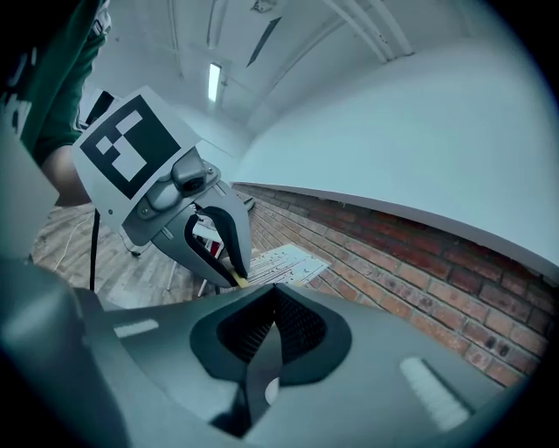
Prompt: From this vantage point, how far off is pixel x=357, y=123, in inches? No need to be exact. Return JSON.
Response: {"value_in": 23}

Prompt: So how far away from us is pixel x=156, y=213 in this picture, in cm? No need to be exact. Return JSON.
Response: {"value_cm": 9}

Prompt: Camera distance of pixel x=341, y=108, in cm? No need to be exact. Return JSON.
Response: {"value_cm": 75}

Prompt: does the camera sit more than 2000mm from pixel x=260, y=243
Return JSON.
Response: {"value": false}

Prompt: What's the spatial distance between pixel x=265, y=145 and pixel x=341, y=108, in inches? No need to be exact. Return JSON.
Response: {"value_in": 56}

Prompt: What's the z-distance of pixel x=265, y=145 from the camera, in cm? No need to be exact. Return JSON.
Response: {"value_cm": 196}

